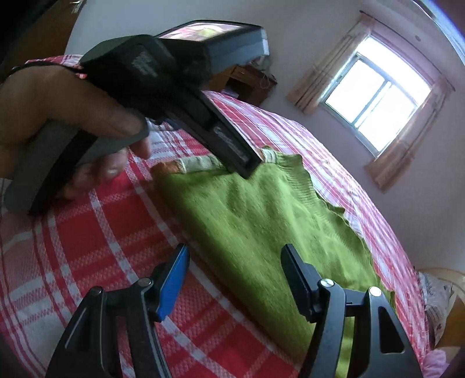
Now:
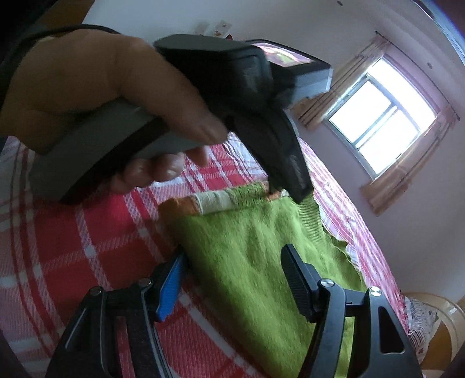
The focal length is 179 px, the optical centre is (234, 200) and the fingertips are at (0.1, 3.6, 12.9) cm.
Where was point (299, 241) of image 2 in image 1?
[285, 201]
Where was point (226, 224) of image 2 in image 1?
[207, 179]
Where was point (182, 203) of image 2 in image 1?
[168, 165]
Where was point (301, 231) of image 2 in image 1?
[289, 192]
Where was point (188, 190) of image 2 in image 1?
[175, 156]
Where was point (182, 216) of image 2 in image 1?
[168, 174]
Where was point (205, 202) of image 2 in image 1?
[187, 163]
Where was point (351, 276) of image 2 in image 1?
[350, 239]
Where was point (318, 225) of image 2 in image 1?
[311, 191]
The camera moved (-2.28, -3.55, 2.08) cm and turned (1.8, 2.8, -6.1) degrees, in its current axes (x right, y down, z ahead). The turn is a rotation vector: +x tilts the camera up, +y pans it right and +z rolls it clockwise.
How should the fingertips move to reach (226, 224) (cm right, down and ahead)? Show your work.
Match in image 1: (207, 179)
Lens distortion: small
With the camera's turn undone = (207, 179) rotated by (-1.8, -2.8, 6.1) degrees = (200, 181)
Disparity in y = 181 − 224 = -43 px
Pixels from centre = 181 − 200 = -19 px
Depth = (focal length × move down − pixels from centre × move ahead) / disparity = (179 × (-3.55) − (-19) × 2.08) / (-43) = (-635.45 − (-39.52)) / (-43) = -595.93 / (-43) = 13.9 cm
Right of the camera = (x − centre x) × depth / focal length = (226 − 234) × 13.9 / 179 = -0.6 cm
Down from the camera = (y − centre y) × depth / focal length = (224 − 200) × 13.9 / 179 = 1.9 cm
Offset = (right, down, depth) − fingertips = (-0.6, 1.9, 13.9) − (0.1, 3.6, 12.9) = (-0.7, -1.7, 1.0) cm
If I closed now, would that point be between the fingertips? maybe
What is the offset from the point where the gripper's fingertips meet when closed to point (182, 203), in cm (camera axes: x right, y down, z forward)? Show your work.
Match in image 1: (168, 165)
Lens distortion: small
With the camera's turn undone = (168, 165) rotated by (-1.8, -2.8, 6.1) degrees = (162, 163)
Disparity in y = 163 − 203 = -40 px
Pixels from centre = 163 − 200 = -37 px
Depth = (focal length × move down − pixels from centre × move ahead) / disparity = (179 × (-3.55) − (-37) × 2.08) / (-40) = (-635.45 − (-76.96)) / (-40) = -558.49 / (-40) = 14.0 cm
Right of the camera = (x − centre x) × depth / focal length = (182 − 234) × 14.0 / 179 = -4.1 cm
Down from the camera = (y − centre y) × depth / focal length = (203 − 200) × 14.0 / 179 = 0.2 cm
Offset = (right, down, depth) − fingertips = (-4.1, 0.2, 14.0) − (0.1, 3.6, 12.9) = (-4.2, -3.4, 1.1) cm
If I closed now, would that point be between the fingertips? no
